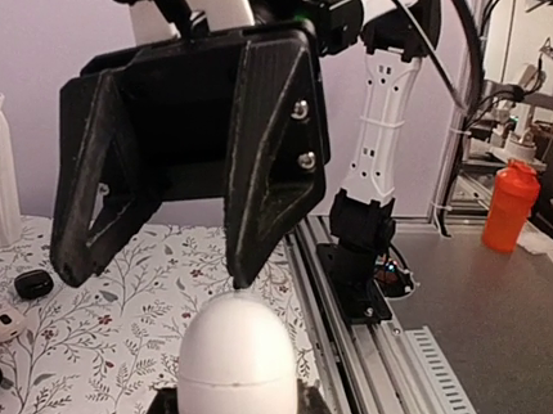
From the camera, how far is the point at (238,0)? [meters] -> About 0.159 m
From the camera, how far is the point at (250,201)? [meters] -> About 0.114 m
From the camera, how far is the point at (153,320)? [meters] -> About 0.523 m
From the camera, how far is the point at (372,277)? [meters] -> About 0.628 m
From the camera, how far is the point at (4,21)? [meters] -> About 0.604 m
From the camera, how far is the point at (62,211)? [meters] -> About 0.121 m
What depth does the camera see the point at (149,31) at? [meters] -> About 0.167 m
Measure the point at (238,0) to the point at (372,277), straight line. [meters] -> About 0.527 m
